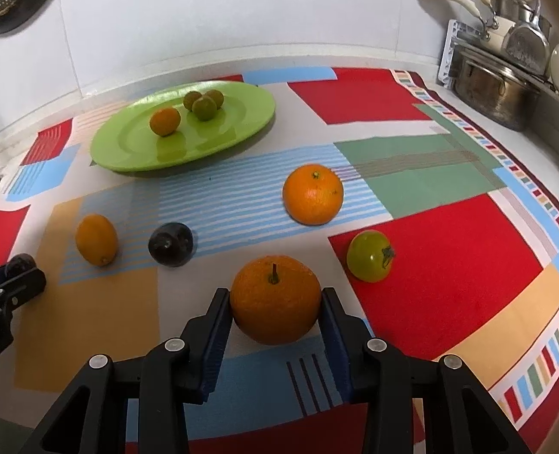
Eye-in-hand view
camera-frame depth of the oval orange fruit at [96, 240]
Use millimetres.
141
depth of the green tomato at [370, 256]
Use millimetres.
138
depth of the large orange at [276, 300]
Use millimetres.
100
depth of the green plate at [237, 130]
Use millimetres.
245
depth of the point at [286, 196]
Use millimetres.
174
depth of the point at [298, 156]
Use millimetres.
238
